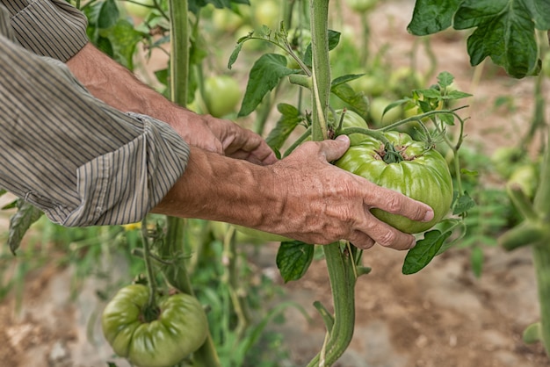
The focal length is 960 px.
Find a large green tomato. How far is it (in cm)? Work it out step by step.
Position in the image: (403, 176)
Edges: (355, 145), (449, 206)
Apparent span = √((449 - 355)² + (206 - 145)²) = 112 px
Physical span ≈ 11.5 cm
Depth = focal length × physical span / apparent span = 960 × 11.5 / 112 = 98.6 cm
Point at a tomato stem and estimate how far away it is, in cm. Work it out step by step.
Position in the image: (148, 269)
Edges: (145, 217), (152, 319)
Apparent span = √((152 - 145)² + (319 - 217)²) = 102 px
Physical span ≈ 13.2 cm
Depth = focal length × physical span / apparent span = 960 × 13.2 / 102 = 124.2 cm
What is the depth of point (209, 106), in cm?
175.4
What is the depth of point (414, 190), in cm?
96.6
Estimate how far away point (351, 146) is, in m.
1.025
